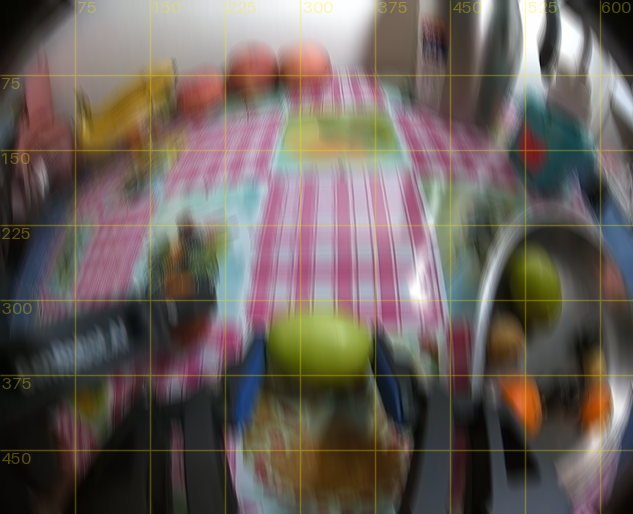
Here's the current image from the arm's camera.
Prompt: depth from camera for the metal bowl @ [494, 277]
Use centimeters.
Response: 10.5 centimetres

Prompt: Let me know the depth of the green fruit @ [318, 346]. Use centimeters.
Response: 9.8 centimetres

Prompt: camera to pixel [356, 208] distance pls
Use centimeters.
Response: 17.1 centimetres

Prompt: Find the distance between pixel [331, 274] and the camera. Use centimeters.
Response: 15.2 centimetres

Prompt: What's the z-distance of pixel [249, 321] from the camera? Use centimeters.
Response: 14.6 centimetres

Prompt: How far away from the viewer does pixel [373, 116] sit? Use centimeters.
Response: 22.0 centimetres

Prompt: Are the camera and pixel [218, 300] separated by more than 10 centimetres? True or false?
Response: True

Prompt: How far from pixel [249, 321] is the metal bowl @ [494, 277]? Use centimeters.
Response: 14.7 centimetres

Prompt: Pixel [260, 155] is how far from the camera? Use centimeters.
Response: 20.8 centimetres

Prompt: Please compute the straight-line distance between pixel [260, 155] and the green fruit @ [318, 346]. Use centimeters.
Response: 18.7 centimetres

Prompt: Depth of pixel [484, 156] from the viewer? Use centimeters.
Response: 18.5 centimetres

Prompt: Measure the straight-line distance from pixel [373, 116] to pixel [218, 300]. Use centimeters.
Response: 23.8 centimetres

